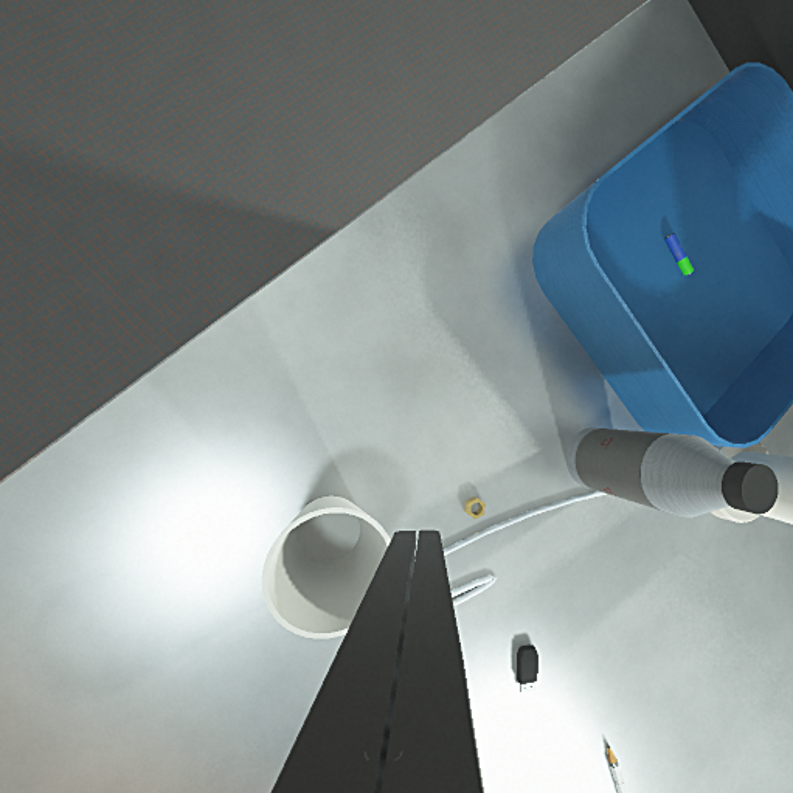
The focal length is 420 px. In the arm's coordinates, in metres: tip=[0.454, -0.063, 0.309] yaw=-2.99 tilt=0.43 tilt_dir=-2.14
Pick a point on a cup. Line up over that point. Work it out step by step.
Cup: pixel (323, 567)
Where the gripper would land: (358, 455)
Offset right in the picture ~ -0.028 m
Offset up in the picture ~ -0.083 m
Picture right, in the arm's axes = (cos(yaw), sin(yaw)) = (cos(-2.99), sin(-2.99)) = (-0.989, -0.151)
Picture up, in the arm's axes = (-sin(yaw), cos(yaw)) = (0.151, -0.989)
Move = offset right * picture right + offset up * picture up = -0.028 * (-0.989, -0.151) + (-0.083) * (0.151, -0.989) = (0.015, 0.086) m
New position = tip + move = (0.454, -0.063) + (0.015, 0.086) = (0.469, 0.023) m
Distance to move = sqrt(0.015**2 + 0.086**2) = 0.087 m
Lined up before moving (within 0.02 m)? 0.087 >= 0.02, so no
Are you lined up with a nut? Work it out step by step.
Nut: pixel (480, 509)
Where the gripper would land: (358, 455)
Offset right in the picture ~ 0.103 m
Offset up in the picture ~ -0.051 m
Picture right, in the arm's axes = (cos(yaw), sin(yaw)) = (cos(-2.99), sin(-2.99)) = (-0.989, -0.151)
Picture up, in the arm's axes = (-sin(yaw), cos(yaw)) = (0.151, -0.989)
Move = offset right * picture right + offset up * picture up = 0.103 * (-0.989, -0.151) + (-0.051) * (0.151, -0.989) = (-0.110, 0.035) m
New position = tip + move = (0.454, -0.063) + (-0.110, 0.035) = (0.344, -0.028) m
Distance to move = sqrt((-0.110)**2 + 0.035**2) = 0.115 m
Lined up (within 0.02 m)? 0.115 >= 0.02, so no
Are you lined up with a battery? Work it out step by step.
Battery: pixel (678, 255)
Where the gripper would land: (358, 455)
Offset right in the picture ~ 0.322 m
Offset up in the picture ~ 0.192 m
Picture right, in the arm's axes = (cos(yaw), sin(yaw)) = (cos(-2.99), sin(-2.99)) = (-0.989, -0.151)
Picture up, in the arm's axes = (-sin(yaw), cos(yaw)) = (0.151, -0.989)
Move = offset right * picture right + offset up * picture up = 0.322 * (-0.989, -0.151) + 0.192 * (0.151, -0.989) = (-0.289, -0.239) m
New position = tip + move = (0.454, -0.063) + (-0.289, -0.239) = (0.165, -0.302) m
Distance to move = sqrt((-0.289)**2 + (-0.239)**2) = 0.375 m
Lined up (within 0.02 m)? 0.375 >= 0.02, so no
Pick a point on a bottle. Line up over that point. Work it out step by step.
Bottle: pixel (669, 472)
Where the gripper would land: (358, 455)
Offset right in the picture ~ 0.197 m
Offset up in the picture ~ -0.007 m
Picture right, in the arm's axes = (cos(yaw), sin(yaw)) = (cos(-2.99), sin(-2.99)) = (-0.989, -0.151)
Picture up, in the arm's axes = (-sin(yaw), cos(yaw)) = (0.151, -0.989)
Move = offset right * picture right + offset up * picture up = 0.197 * (-0.989, -0.151) + (-0.007) * (0.151, -0.989) = (-0.196, -0.023) m
New position = tip + move = (0.454, -0.063) + (-0.196, -0.023) = (0.258, -0.086) m
Distance to move = sqrt((-0.196)**2 + (-0.023)**2) = 0.197 m
Lined up before moving (within 0.02 m)? 0.197 >= 0.02, so no
